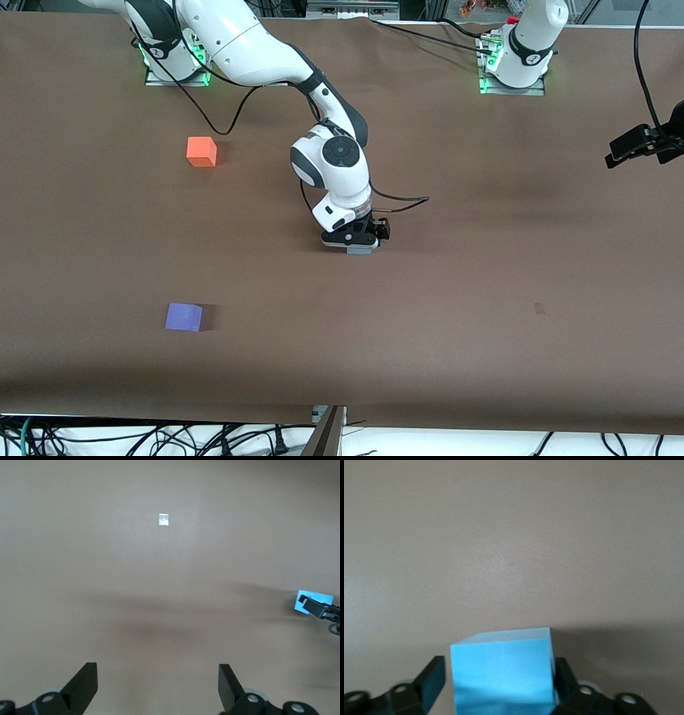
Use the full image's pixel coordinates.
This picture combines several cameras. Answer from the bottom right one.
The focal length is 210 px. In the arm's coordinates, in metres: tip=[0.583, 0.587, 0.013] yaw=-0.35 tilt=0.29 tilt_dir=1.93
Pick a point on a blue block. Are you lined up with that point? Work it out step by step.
Blue block: at (501, 670)
Where the gripper would land: (501, 663)
Gap right in the image ~ 0.010 m
Gap up in the image ~ 0.007 m (measured in the arm's xy plane; from this camera angle, the point appears below the landing spot)
Image right, in the arm's axes = (cos(yaw), sin(yaw)) = (cos(-0.35), sin(-0.35)) = (0.939, -0.343)
Image up, in the arm's axes = (-sin(yaw), cos(yaw)) = (0.343, 0.939)
Move = gap right * image right + gap up * image up = 0.010 * (0.939, -0.343) + 0.007 * (0.343, 0.939) = (0.012, 0.003) m
New position = tip + move = (0.583, 0.587) + (0.012, 0.003) = (0.595, 0.590) m
Distance to move = sqrt(0.012**2 + 0.003**2) = 0.012 m
Lined up (within 0.02 m)? 0.012 < 0.02, so yes
